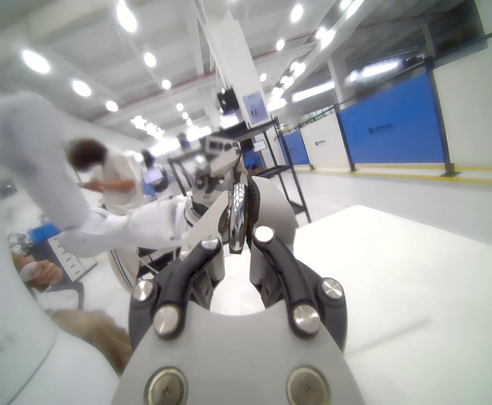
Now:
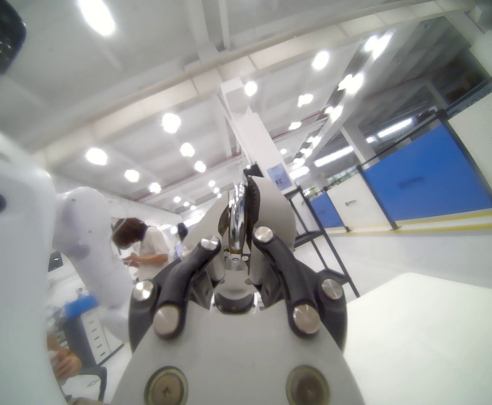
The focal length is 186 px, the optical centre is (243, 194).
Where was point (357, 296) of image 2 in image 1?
[309, 222]
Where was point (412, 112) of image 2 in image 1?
[401, 55]
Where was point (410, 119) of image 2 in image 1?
[397, 63]
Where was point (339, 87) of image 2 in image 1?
[340, 7]
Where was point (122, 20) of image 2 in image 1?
out of view
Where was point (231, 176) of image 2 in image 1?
[203, 101]
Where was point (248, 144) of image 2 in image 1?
[224, 62]
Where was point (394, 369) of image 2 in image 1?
[335, 276]
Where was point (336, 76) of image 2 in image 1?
out of view
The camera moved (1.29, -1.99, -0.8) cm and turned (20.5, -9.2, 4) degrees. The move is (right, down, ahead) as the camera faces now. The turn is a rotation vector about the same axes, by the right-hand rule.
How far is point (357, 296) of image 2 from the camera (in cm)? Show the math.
Same point in image 1: (309, 222)
Lens distortion: small
Corrected for the turn = (309, 222) rotated by (-20.5, 9.2, -4) degrees = (362, 296)
Parallax in x = 362 - 357 = 5 px, too small to triangulate
Depth by eye: about 119.1 cm
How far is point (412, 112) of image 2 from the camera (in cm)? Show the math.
Same point in image 1: (401, 55)
Lens distortion: too large to triangulate
Depth by eye: about 576.8 cm
